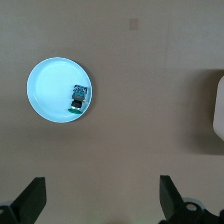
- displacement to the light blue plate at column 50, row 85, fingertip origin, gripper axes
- left 0.178 meters, up 0.089 meters, forward 0.396 meters
